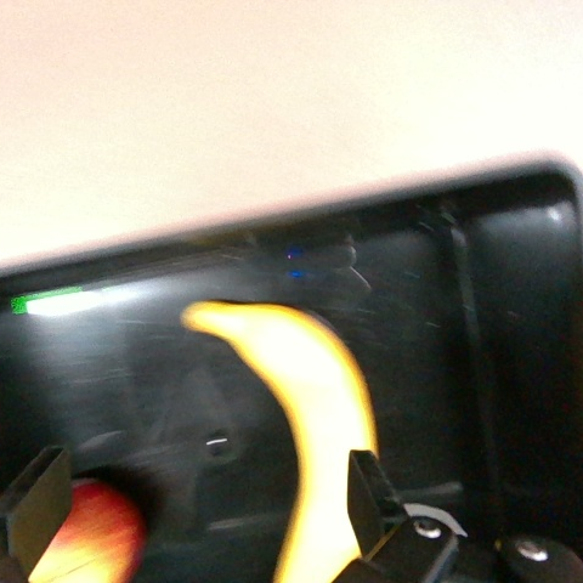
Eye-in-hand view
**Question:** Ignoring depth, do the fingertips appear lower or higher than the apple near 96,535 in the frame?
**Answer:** Higher.

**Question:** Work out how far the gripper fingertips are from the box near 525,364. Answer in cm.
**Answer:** About 16cm.

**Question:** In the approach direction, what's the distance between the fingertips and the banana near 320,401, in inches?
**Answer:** About 3in.

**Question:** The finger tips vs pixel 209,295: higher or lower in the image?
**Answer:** Lower.

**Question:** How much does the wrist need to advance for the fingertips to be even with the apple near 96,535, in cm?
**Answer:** About 7cm.

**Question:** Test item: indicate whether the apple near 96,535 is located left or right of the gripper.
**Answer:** Left.

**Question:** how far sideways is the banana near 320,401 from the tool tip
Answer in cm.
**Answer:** Right: 5cm.

